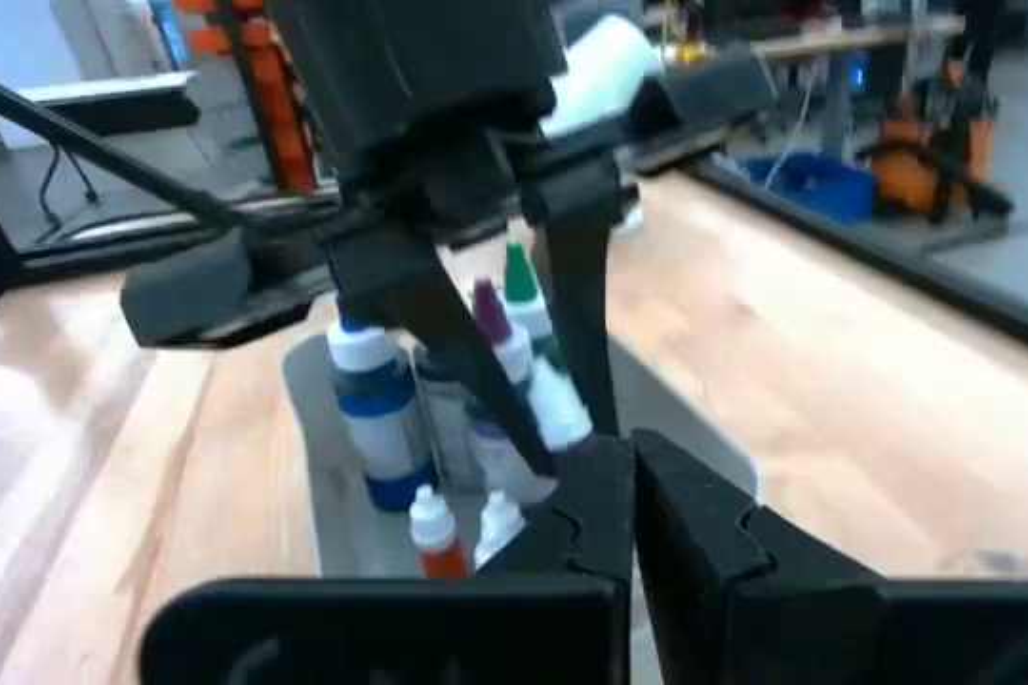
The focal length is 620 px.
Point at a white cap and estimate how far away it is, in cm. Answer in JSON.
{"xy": [560, 411], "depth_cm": 18.7}
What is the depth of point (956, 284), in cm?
49.8
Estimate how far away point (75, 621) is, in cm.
30.0
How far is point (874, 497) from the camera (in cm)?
33.2
